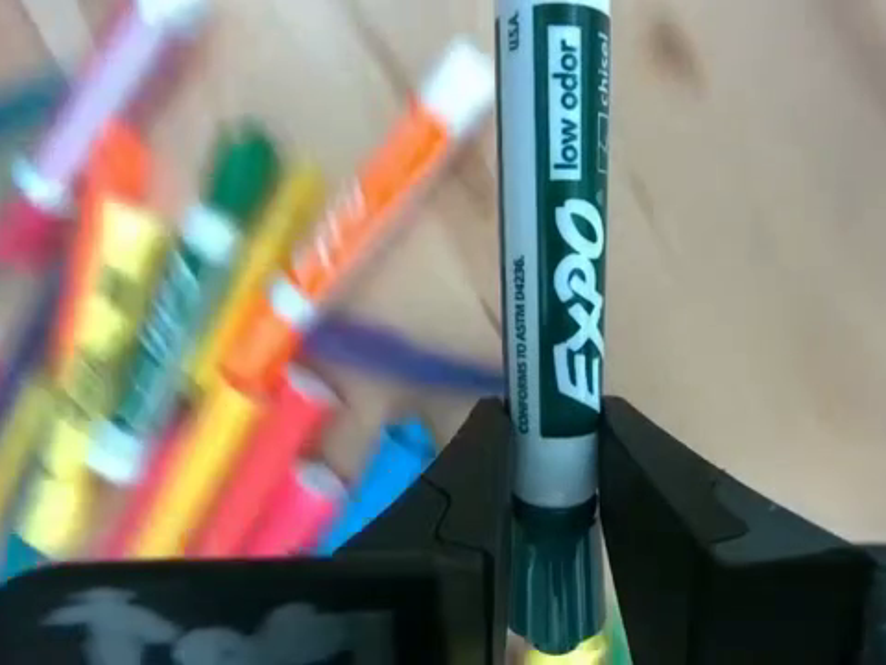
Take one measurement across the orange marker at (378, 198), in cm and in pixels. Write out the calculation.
Actual span ≈ 12.7 cm
Opposite edges: (237, 384), (487, 56)
Span in pixels = √((487 − 237)² + (384 − 56)²) = 412 px
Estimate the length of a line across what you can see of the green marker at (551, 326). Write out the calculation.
Actual span ≈ 1.5 cm
Opposite edges: (504, 326), (602, 326)
Span in pixels = 602 − 504 = 98 px
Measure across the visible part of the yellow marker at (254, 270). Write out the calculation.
Actual span ≈ 7.9 cm
Opposite edges: (190, 378), (315, 170)
Span in pixels = √((315 − 190)² + (378 − 170)²) = 243 px
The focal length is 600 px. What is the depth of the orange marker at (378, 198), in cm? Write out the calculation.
Depth = focal length × actual span / span in pixels = 600 × 12.7 / 412 = 18.5 cm
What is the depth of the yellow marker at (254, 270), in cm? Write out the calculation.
Depth = focal length × actual span / span in pixels = 600 × 7.9 / 243 = 19.5 cm
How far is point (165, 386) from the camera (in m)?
0.199
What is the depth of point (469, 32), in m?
0.178
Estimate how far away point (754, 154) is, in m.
0.163
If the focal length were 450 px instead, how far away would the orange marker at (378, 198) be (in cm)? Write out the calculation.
Depth = focal length × actual span / span in pixels = 450 × 12.7 / 412 = 13.9 cm
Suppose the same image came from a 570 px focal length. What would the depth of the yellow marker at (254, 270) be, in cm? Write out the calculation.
Depth = focal length × actual span / span in pixels = 570 × 7.9 / 243 = 18.5 cm
